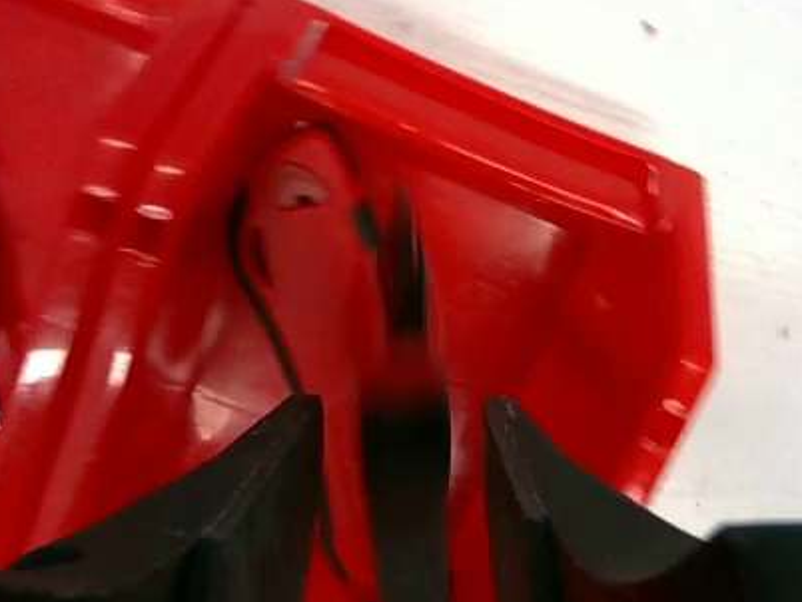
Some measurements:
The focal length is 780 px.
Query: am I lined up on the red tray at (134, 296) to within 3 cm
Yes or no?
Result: no
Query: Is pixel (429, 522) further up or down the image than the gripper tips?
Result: In the image, pixel (429, 522) appears further down.
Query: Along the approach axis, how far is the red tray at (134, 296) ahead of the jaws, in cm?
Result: 1.5 cm or so.
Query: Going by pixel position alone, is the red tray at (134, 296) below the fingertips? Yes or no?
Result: No.
